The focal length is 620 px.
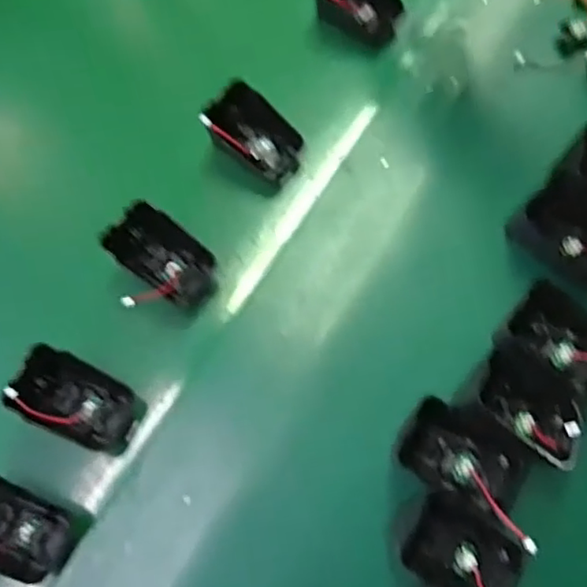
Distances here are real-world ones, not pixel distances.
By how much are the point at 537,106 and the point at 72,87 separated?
0.526 metres

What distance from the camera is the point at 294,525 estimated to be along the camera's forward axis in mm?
431

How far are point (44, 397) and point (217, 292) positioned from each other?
0.129m

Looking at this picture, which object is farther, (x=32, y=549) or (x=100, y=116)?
(x=100, y=116)

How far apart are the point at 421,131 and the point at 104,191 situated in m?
0.460

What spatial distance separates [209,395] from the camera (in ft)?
1.411

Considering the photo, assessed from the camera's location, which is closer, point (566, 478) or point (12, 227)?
point (566, 478)

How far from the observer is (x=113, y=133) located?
30.95 inches

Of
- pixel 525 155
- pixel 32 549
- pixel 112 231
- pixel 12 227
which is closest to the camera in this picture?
pixel 32 549

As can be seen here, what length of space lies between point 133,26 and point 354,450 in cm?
59.7

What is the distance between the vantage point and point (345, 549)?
43.2 cm

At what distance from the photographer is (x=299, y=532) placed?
42.9 centimetres

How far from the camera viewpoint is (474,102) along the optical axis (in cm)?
48.6

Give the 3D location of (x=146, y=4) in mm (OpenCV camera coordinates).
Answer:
(-184, -361, 770)

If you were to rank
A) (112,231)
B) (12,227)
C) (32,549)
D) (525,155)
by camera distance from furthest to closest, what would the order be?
(12,227), (525,155), (112,231), (32,549)

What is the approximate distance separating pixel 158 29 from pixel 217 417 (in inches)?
22.56

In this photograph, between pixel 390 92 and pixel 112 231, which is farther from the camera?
pixel 390 92

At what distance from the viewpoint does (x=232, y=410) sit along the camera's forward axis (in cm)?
43.5

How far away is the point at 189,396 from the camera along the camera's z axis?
0.425 metres

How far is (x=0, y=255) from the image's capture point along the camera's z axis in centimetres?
70.8

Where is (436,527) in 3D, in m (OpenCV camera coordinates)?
(0.077, 0.127, 0.340)

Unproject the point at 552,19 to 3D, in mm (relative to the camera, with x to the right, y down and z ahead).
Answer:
(193, -205, 471)
